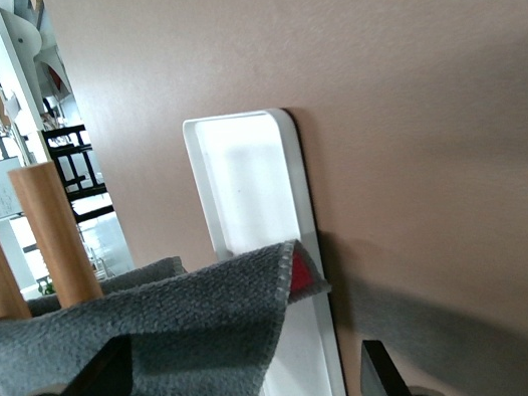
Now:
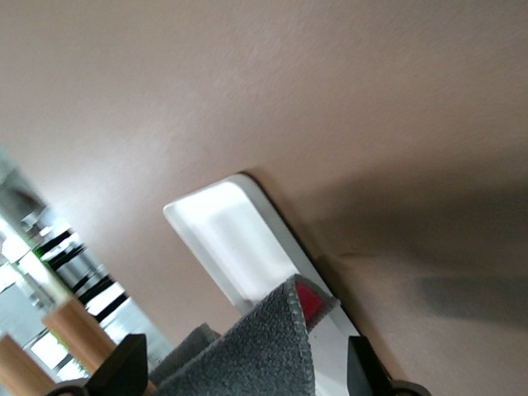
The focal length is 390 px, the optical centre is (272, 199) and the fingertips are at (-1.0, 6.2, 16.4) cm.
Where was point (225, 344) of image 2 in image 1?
[194, 280]
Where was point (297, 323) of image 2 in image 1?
[280, 290]
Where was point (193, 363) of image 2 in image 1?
[152, 286]
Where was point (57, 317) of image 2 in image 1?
[25, 174]
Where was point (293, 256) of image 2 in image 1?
[301, 221]
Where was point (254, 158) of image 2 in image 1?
[305, 97]
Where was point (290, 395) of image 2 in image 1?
[241, 362]
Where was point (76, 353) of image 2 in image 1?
[32, 221]
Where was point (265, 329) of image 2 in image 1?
[244, 282]
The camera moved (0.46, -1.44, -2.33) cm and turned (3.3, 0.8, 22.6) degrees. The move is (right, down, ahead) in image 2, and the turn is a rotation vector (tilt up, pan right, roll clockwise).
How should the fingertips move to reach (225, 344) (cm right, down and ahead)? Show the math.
Same point in image 1: (194, 280)
Lens distortion: small
Without the rotation = (194, 280) rotated by (-3.3, -0.8, -22.6) degrees = (229, 329)
Parallax in y = 329 - 344 = -15 px
Pixels from centre = 329 - 199 = 130 px
Depth = (focal length · move down - pixels from centre · move ahead) / parallax = (390 · (-1.44) - 130 · (-2.33)) / (-15) = (-561.6 - (-302.9)) / (-15) = -258.7 / (-15) = 17.2 cm
Right of the camera = (x - centre x) · depth / focal length = (225 - 272) · 17.2 / 390 = -2.1 cm
Down from the camera = (y - centre y) · depth / focal length = (344 - 199) · 17.2 / 390 = 6.4 cm
Offset = (right, down, depth) - fingertips = (-2.1, 6.4, 17.2) - (-1.0, 6.2, 16.4) = (-1.1, 0.2, 0.8) cm
Between the fingers? maybe
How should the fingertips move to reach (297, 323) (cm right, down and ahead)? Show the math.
Same point in image 1: (280, 290)
Lens distortion: small
Without the rotation = (280, 290) rotated by (-3.3, -0.8, -22.6) degrees = (314, 304)
Parallax in y = 304 - 323 = -19 px
Pixels from centre = 304 - 199 = 105 px
Depth = (focal length · move down - pixels from centre · move ahead) / parallax = (390 · (-1.44) - 105 · (-2.33)) / (-19) = (-561.6 - (-244.65)) / (-19) = -316.95 / (-19) = 16.7 cm
Right of the camera = (x - centre x) · depth / focal length = (297 - 272) · 16.7 / 390 = 1.1 cm
Down from the camera = (y - centre y) · depth / focal length = (323 - 199) · 16.7 / 390 = 5.3 cm
Offset = (right, down, depth) - fingertips = (1.1, 5.3, 16.7) - (-1.0, 6.2, 16.4) = (2.1, -0.9, 0.3) cm
Between the fingers? maybe
